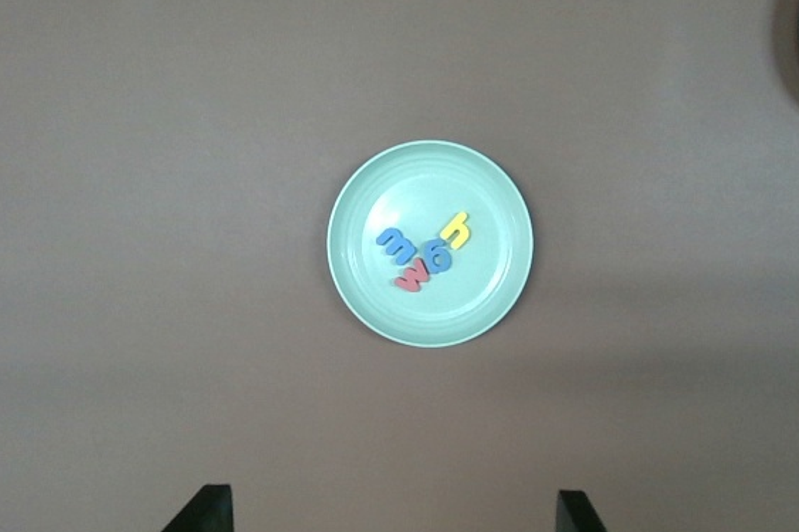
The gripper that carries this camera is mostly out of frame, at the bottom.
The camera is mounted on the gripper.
Operator here: in the gripper camera, should I jog up or down to aim at the blue plate at (461, 274)?
Up, in the image.
how far is the blue plate at (461, 274) in front of gripper along the direction its pointing
The blue plate at (461, 274): 399 mm.
Exercise: find the lateral displacement from the fingertips to the blue plate at (461, 274).
My estimate is 42 mm to the right.
